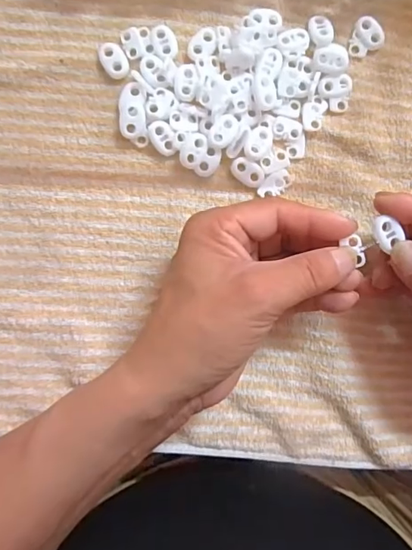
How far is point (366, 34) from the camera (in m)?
0.308
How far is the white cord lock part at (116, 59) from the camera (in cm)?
29.7
